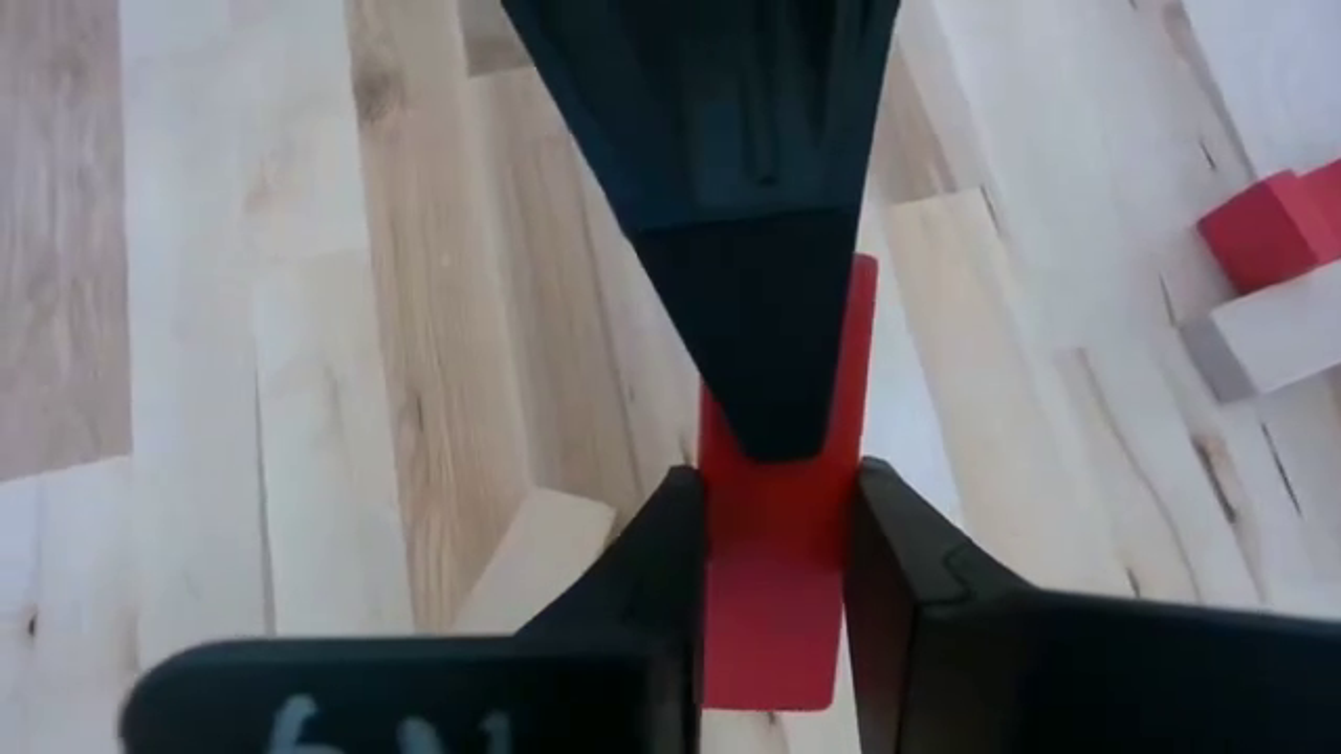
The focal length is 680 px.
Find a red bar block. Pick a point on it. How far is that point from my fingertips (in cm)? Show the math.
Where the fingertips would meet: pixel (744, 497), depth ≈ 10.9 cm
Red bar block: pixel (780, 503), depth ≈ 9.6 cm
Ahead = object depth − fingertip depth = 9.6 − 10.9 = -1.3 cm
Right of the fingertips ≈ 0.4 cm
Down from the fingertips ≈ -0.1 cm
Total distance = √(ahead² + right² + down²) = √((-1.3)² + 0.4² + (-0.1)²) = 1.4 cm
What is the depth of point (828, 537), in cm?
7.9
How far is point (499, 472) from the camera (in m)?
0.220
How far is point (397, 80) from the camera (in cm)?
25.4
